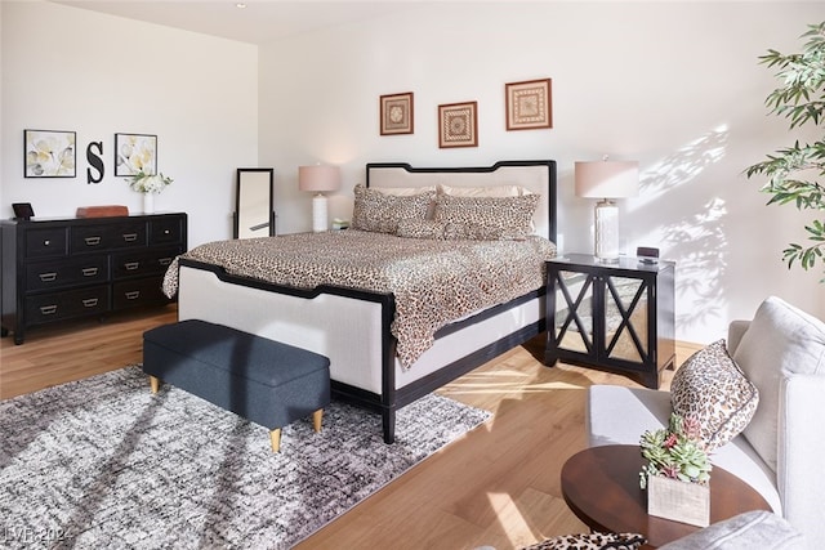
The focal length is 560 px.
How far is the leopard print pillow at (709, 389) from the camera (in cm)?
167.4
